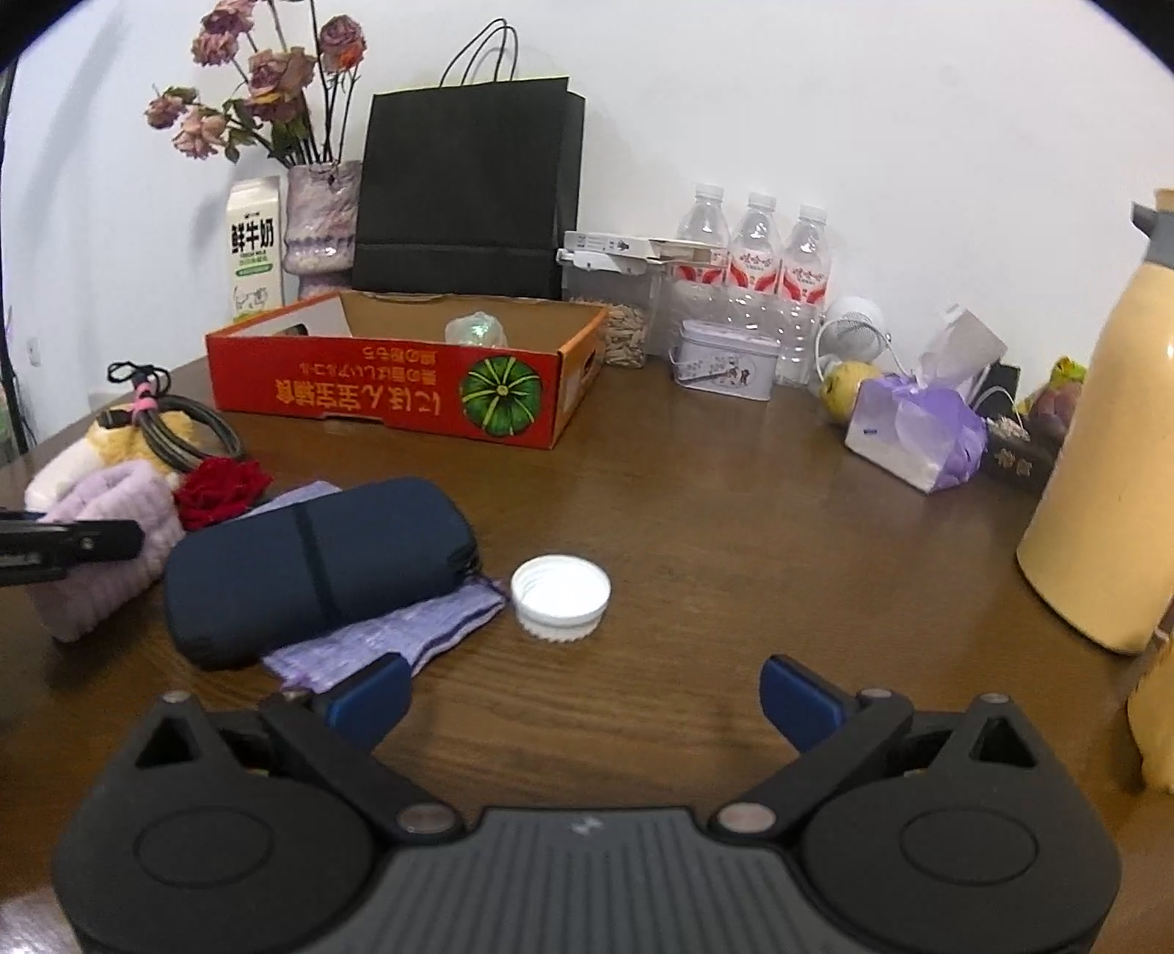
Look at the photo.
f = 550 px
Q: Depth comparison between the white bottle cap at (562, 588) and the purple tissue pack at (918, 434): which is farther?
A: That's the purple tissue pack.
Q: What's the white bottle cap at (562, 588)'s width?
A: About 4.1 cm across.
